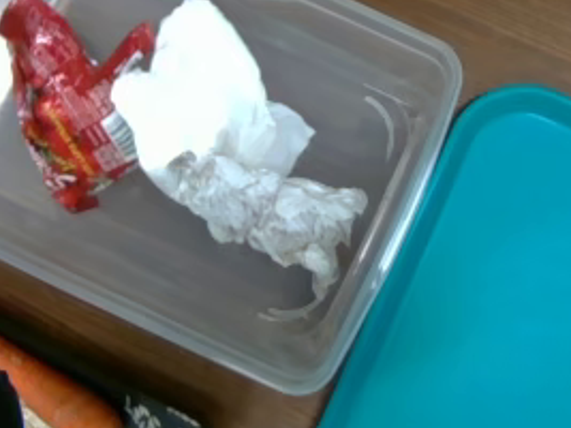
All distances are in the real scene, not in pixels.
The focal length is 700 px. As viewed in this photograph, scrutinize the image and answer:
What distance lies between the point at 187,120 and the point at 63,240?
0.387 feet

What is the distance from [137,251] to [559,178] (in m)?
0.266

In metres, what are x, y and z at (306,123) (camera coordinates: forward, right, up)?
(0.429, 0.014, 0.056)

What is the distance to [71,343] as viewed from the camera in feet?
1.483

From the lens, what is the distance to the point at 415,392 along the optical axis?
0.421 m

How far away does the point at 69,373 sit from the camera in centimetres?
44.6

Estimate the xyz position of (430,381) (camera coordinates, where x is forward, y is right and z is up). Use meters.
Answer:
(0.420, 0.088, -0.101)

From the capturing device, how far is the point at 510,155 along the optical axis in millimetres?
422

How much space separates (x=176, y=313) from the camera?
43.7cm

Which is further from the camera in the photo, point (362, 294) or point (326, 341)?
point (326, 341)

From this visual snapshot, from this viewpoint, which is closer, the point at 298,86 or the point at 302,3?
the point at 302,3

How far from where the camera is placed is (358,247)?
42.3 centimetres

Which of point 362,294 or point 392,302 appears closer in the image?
point 362,294

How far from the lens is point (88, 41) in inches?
17.96

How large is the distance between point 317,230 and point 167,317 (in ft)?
0.344

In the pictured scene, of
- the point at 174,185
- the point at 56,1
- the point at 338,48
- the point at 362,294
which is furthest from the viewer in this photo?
the point at 56,1

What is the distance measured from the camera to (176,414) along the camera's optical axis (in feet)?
1.417

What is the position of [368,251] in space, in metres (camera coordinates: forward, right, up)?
(0.418, 0.051, -0.022)

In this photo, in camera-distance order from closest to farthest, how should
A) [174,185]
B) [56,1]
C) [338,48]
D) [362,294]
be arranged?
[362,294], [174,185], [338,48], [56,1]

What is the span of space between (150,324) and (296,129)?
0.141 meters

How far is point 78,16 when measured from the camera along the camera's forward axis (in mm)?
459

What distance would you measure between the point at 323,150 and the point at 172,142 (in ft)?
0.306

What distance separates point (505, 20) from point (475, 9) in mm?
21
